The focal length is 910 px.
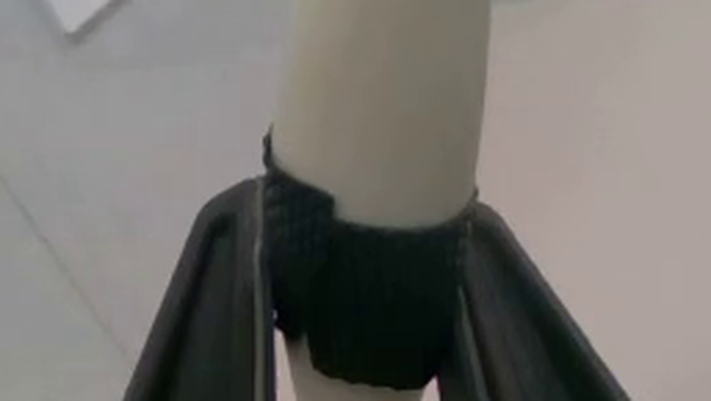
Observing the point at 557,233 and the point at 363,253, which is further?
the point at 557,233

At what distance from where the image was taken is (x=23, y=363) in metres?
0.59

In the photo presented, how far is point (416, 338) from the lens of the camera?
0.318ft

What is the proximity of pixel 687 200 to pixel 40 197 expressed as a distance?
466 millimetres

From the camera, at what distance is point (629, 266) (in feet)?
2.12

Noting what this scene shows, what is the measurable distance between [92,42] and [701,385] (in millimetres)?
466

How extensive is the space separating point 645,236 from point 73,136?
0.42 m

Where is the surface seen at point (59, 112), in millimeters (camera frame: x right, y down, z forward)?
(-210, -62, 623)

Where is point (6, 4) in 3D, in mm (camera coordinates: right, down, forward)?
(-232, -130, 587)

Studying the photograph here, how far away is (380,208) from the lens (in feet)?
0.30

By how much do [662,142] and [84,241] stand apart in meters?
0.46

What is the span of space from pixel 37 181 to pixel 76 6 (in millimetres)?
128

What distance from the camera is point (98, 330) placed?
645mm

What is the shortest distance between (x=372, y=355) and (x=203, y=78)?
681 mm

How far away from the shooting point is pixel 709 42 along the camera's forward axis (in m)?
0.86

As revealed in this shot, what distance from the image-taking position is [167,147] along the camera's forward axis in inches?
28.18

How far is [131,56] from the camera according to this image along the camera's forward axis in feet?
2.24

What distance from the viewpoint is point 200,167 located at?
748 millimetres

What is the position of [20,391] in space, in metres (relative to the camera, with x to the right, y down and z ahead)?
(-0.227, 0.129, 0.584)
